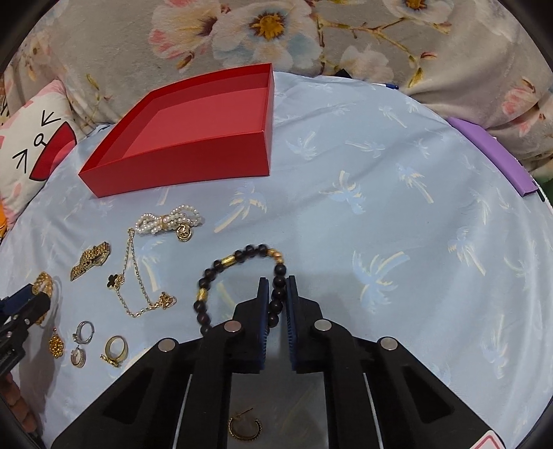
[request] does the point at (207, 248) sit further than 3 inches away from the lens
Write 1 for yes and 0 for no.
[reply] 1
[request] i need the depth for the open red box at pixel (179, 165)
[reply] 7.0 inches
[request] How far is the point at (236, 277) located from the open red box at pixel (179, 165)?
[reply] 4.8 inches
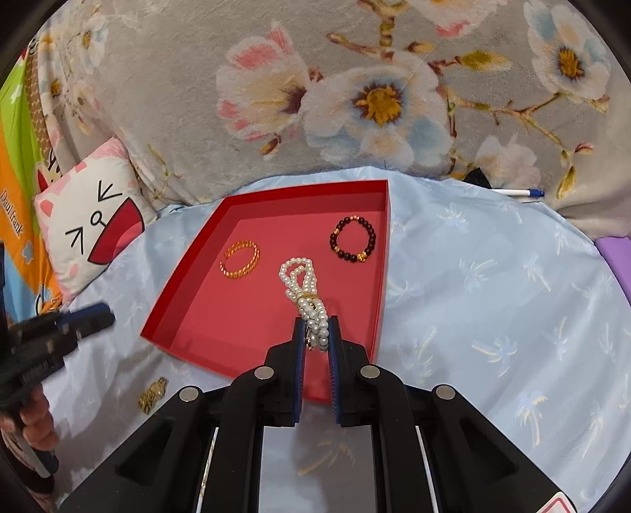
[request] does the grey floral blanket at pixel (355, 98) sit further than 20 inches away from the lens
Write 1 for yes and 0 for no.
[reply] 0
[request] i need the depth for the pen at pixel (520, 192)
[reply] 11.1 inches
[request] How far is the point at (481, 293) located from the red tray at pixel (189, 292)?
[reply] 13.4 inches
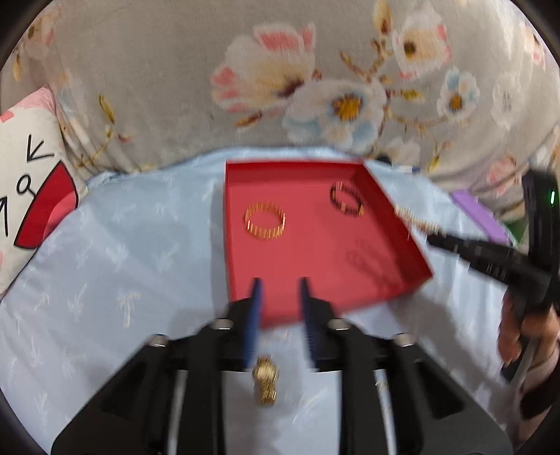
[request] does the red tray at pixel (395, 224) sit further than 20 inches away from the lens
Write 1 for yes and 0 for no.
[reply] 0
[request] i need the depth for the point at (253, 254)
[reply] 10.6 inches
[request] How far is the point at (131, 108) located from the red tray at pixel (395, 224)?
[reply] 19.6 inches
